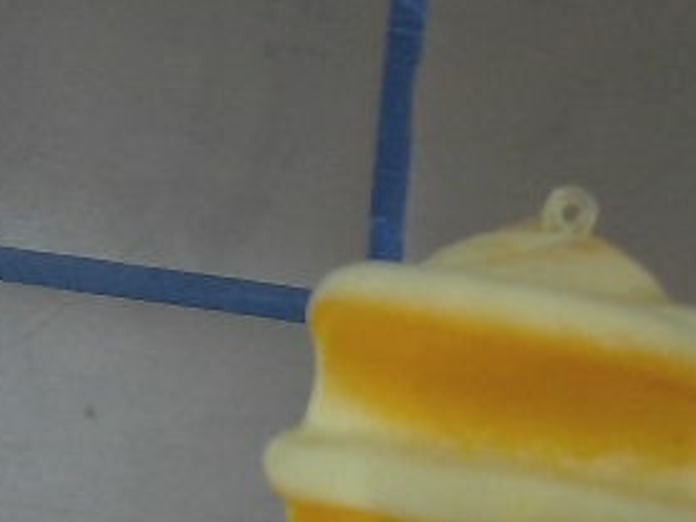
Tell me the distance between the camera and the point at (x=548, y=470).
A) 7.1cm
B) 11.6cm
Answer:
B
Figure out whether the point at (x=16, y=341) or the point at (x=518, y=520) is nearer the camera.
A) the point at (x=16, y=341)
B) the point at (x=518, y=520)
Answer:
B
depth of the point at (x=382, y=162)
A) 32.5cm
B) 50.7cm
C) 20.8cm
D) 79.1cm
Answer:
A
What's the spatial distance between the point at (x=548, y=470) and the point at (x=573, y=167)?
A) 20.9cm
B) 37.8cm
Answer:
A
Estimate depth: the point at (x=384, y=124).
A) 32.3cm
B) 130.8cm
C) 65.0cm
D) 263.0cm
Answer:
A
